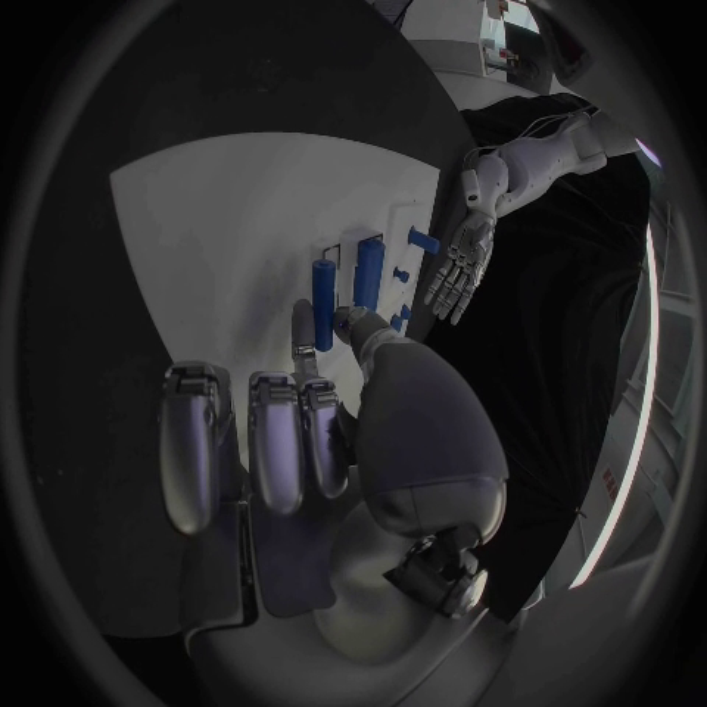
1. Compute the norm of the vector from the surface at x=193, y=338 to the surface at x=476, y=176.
51 centimetres.
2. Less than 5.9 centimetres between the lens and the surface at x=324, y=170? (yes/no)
No.
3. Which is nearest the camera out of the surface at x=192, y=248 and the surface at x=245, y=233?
The surface at x=192, y=248.
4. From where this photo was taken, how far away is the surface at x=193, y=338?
10 centimetres.
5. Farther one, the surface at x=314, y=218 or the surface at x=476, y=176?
The surface at x=476, y=176.
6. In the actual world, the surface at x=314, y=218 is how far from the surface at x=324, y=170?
3 centimetres.
